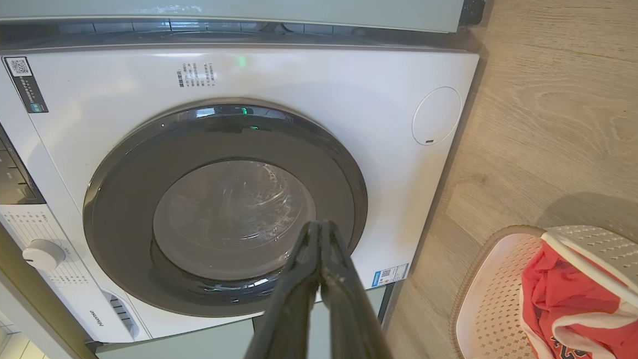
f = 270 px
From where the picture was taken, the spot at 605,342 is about 30.0 cm away.
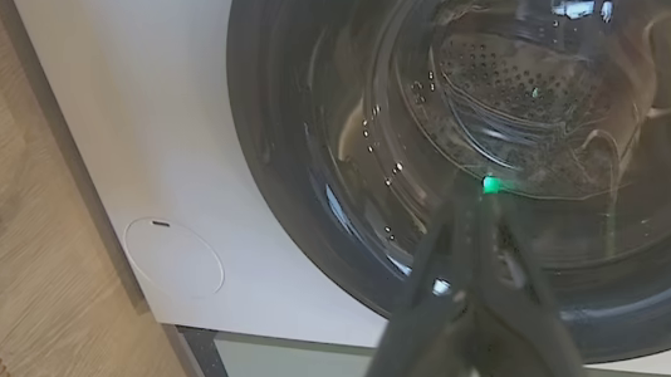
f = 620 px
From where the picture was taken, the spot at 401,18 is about 44.7 cm away.
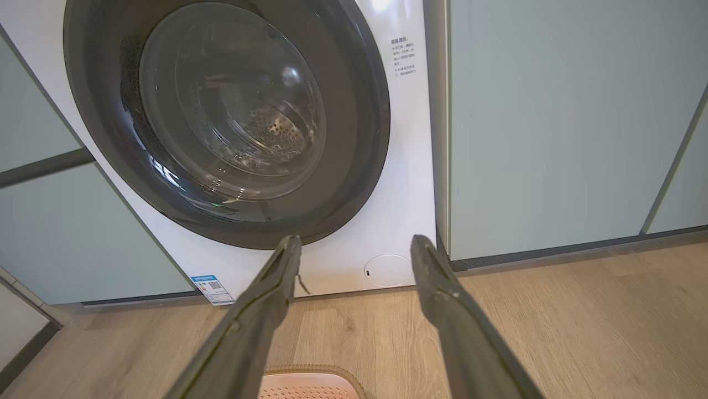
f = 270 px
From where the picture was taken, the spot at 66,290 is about 74.5 cm away.
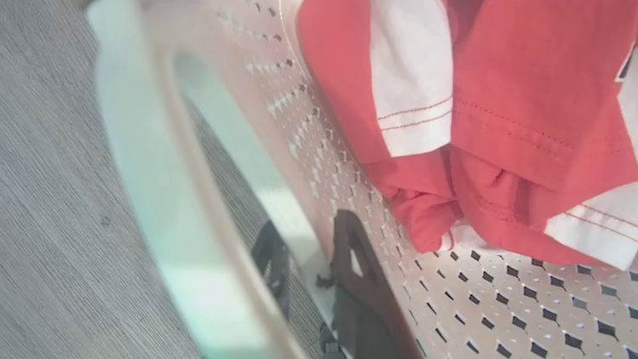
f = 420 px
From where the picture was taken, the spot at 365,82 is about 15.6 cm away.
